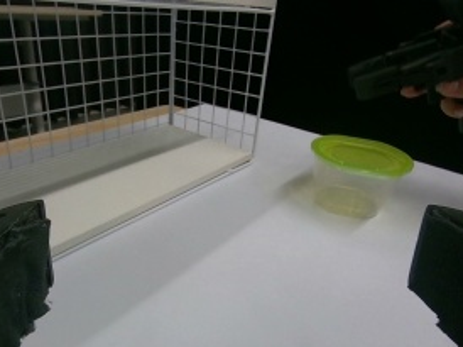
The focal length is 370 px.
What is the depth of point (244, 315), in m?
0.26
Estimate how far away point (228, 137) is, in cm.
57.0
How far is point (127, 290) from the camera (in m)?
0.27
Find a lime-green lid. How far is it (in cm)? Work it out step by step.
Pixel: (360, 156)
Edge pixels: (311, 147), (412, 164)
Apparent size = √((412 - 311)² + (164 - 147)²) = 102 px
Physical size ≈ 10.1 cm
Depth = focal length · physical size / apparent size = 370 · 10.1 / 102 = 36.6 cm
